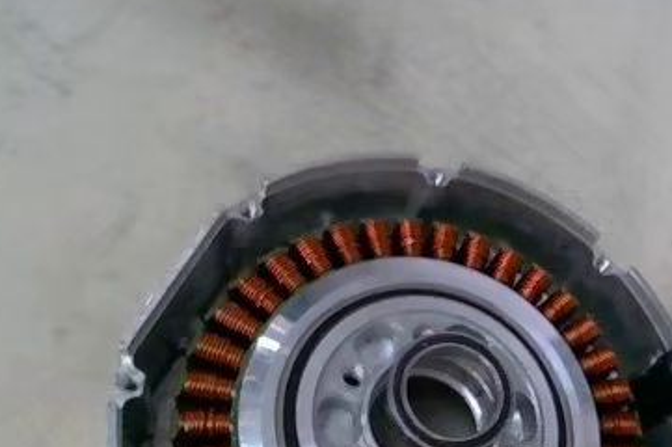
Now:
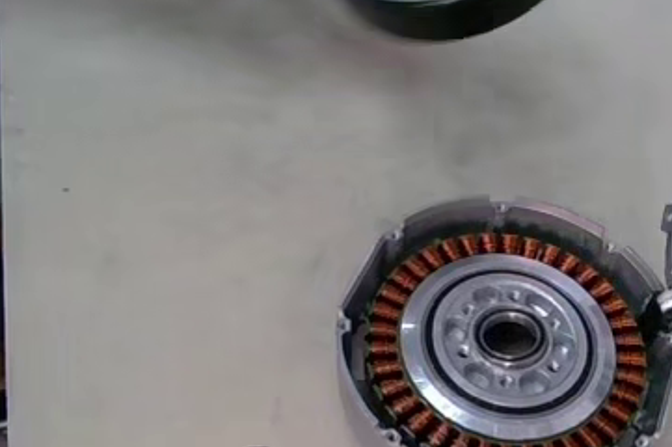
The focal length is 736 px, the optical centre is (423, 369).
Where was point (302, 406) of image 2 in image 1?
out of view
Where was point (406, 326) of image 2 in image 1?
[253, 383]
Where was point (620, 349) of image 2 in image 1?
[608, 440]
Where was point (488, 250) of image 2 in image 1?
[408, 250]
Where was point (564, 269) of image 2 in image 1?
[528, 293]
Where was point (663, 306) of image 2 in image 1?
out of view
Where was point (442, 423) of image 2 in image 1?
out of view
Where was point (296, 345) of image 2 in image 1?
[66, 376]
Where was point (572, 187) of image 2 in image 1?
[535, 143]
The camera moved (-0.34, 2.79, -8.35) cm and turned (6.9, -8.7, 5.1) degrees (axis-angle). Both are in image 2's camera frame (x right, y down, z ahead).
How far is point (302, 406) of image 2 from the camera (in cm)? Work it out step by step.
Match in image 1: out of view, so can't triangulate
Depth: about 20.4 cm
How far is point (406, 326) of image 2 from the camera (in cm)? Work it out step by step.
Match in image 1: (253, 383)
Lens distortion: small
Corrected for the turn = (253, 383) rotated by (-6.9, 8.7, -5.1) degrees = (372, 481)
Disparity in y = 481 - 326 = 155 px
Pixels from centre = 481 - 369 = 112 px
Depth = (focal length * move down - pixels from centre * move ahead) / disparity = (736 * 2.79 - 112 * (-8.35)) / 155 = (2053.44 - (-935.2)) / 155 = 2988.64 / 155 = 19.3 cm
